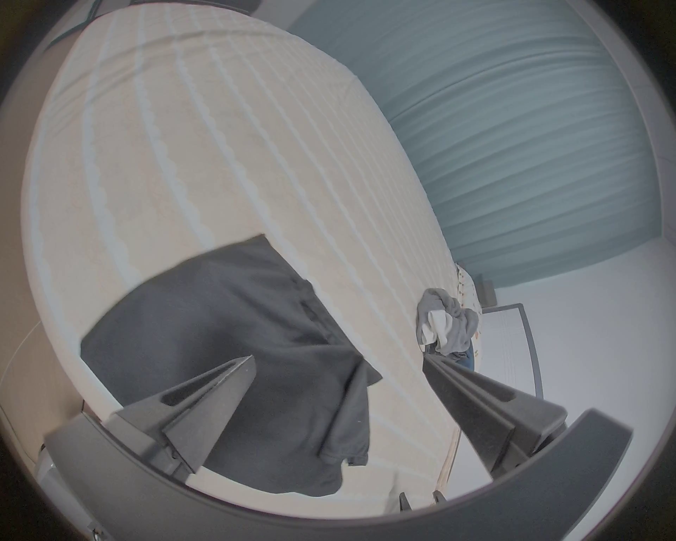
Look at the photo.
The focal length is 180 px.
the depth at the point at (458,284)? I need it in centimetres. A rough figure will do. 108 centimetres
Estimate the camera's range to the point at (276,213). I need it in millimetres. 220 millimetres
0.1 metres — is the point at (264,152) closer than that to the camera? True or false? false
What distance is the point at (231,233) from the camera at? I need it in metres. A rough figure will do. 0.17 metres
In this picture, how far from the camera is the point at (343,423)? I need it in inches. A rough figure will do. 7 inches
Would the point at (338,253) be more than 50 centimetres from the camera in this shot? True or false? false
